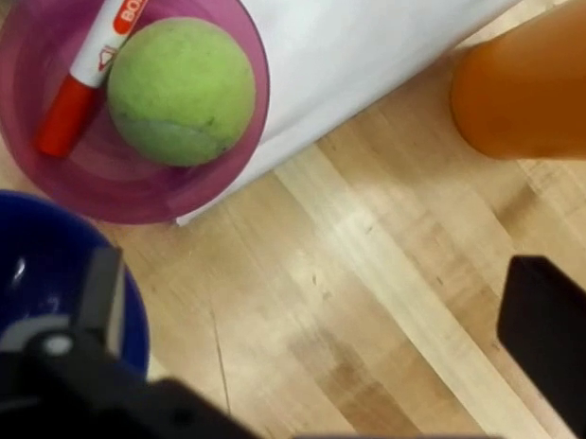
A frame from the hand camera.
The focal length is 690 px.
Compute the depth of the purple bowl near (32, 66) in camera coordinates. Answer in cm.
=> About 28.7 centimeters.
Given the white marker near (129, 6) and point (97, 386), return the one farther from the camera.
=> The white marker near (129, 6).
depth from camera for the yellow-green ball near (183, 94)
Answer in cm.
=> About 27.7 centimeters.
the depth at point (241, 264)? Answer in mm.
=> About 358 millimeters.
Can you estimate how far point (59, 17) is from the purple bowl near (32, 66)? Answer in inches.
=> About 1.0 inches.
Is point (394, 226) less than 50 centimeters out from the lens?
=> Yes.
